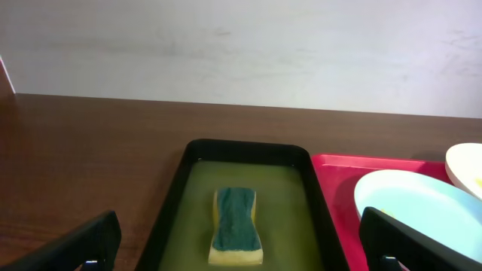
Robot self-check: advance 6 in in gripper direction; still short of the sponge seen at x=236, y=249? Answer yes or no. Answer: no
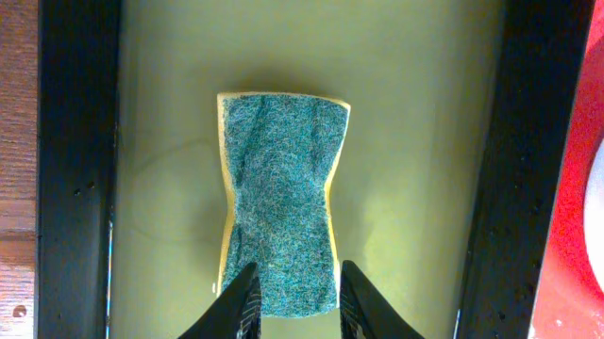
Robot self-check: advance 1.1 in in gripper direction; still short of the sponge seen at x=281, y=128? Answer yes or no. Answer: yes
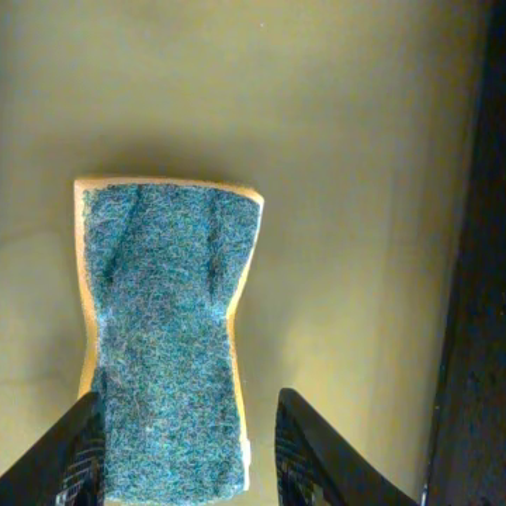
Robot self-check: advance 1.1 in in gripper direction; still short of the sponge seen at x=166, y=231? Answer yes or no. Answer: yes
